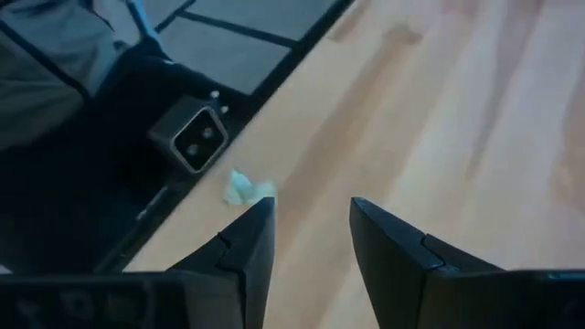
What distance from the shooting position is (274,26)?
173.5cm

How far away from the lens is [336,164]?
0.24 meters

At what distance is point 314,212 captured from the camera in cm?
21.9

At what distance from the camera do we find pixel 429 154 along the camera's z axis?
231 millimetres

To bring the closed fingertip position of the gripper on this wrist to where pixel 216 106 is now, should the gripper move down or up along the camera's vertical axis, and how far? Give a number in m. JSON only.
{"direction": "up", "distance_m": 0.064}

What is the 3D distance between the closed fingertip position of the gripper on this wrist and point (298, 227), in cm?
11.0

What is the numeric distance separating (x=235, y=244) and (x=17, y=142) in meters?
0.53

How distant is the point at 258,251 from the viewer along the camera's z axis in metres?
0.07

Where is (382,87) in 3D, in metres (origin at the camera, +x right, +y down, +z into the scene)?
(0.085, -0.070, 0.275)

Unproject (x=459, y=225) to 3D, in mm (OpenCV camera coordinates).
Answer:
(114, 42, 199)

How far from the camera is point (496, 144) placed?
0.23 metres

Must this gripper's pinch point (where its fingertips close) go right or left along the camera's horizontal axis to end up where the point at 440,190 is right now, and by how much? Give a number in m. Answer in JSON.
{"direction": "right", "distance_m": 0.097}

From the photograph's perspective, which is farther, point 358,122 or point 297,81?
point 297,81

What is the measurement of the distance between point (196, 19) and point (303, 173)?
2.01 m

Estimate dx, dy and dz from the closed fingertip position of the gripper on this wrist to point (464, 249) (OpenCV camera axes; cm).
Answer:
(10.2, 3.8, 8.1)

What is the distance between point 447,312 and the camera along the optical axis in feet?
0.18

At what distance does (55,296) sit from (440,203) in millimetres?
220

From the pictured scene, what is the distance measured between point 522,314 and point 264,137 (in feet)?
0.77

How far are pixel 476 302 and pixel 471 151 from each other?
0.695 ft

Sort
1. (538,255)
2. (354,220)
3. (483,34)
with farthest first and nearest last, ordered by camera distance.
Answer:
(483,34) > (538,255) > (354,220)

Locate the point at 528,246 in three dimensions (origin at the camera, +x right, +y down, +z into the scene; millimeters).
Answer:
(150, 53, 186)

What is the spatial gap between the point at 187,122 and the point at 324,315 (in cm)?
15.9

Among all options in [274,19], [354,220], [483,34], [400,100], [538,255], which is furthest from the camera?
[274,19]

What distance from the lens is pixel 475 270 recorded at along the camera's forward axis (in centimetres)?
6.0

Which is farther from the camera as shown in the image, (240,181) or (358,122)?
(358,122)

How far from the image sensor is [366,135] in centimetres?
24.9

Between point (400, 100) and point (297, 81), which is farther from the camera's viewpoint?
point (297, 81)
